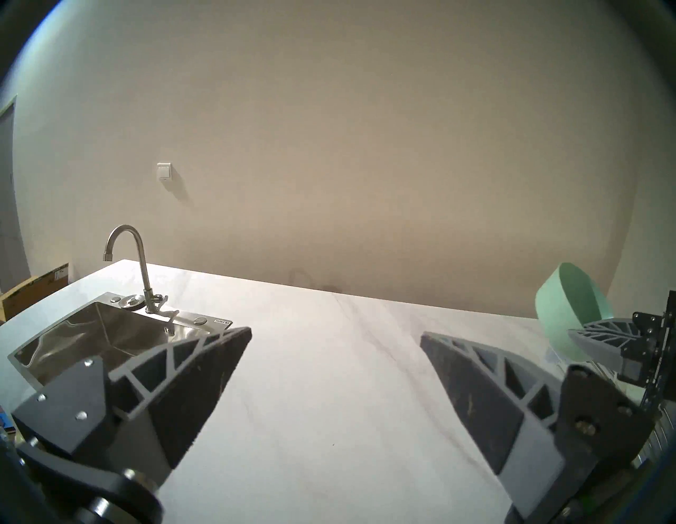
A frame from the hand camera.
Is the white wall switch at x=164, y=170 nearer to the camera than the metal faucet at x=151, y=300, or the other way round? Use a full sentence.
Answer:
Looking at the metal faucet at x=151, y=300 and the white wall switch at x=164, y=170, the camera sits closer to the metal faucet.
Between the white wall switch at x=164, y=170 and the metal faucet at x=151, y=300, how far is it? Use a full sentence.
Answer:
Going straight from the metal faucet at x=151, y=300 to the white wall switch at x=164, y=170 covers 741mm.
